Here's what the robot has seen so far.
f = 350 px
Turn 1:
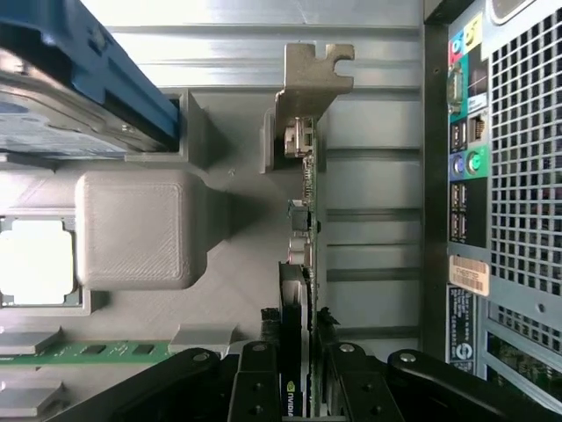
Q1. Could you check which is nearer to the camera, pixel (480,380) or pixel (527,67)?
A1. pixel (480,380)

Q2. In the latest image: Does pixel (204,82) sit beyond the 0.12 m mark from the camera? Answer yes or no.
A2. yes

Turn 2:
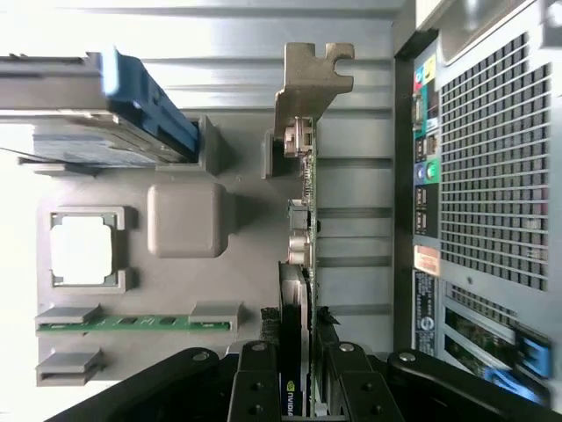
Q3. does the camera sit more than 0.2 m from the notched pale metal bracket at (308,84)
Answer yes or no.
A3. no

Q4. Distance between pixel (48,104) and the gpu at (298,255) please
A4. roughly 0.11 m

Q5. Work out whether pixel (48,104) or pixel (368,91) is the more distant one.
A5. pixel (368,91)

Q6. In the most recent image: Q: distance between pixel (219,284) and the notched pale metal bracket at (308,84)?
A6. roughly 0.20 m

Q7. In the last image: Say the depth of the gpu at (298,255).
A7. roughly 0.15 m

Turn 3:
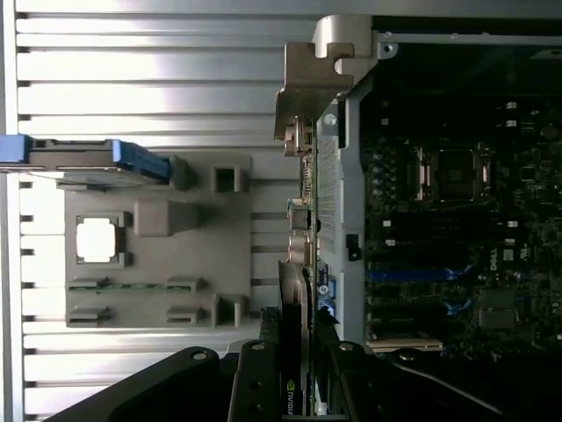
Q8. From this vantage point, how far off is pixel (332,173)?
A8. roughly 0.28 m

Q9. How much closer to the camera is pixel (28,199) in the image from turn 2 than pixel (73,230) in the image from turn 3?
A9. 0.13 m

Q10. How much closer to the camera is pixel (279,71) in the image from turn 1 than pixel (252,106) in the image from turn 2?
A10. 0.05 m

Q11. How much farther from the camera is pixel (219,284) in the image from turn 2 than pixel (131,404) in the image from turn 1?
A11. 0.19 m

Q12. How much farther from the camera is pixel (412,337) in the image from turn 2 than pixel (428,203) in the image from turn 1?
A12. 0.06 m

